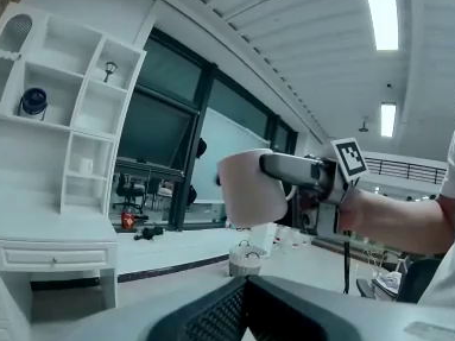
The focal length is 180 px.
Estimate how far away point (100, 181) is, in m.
1.182
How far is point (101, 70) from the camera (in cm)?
96.6
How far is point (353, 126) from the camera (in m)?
3.473
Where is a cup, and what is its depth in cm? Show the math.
Pixel: (254, 185)
Edge pixels: (247, 151), (265, 224)
Apparent size = sqrt((265 - 247)**2 + (224 - 151)**2) = 75 px
Actual size ~ 9.6 cm
Distance = focal length * actual size / apparent size = 180 * 9.6 / 75 = 23.0 cm
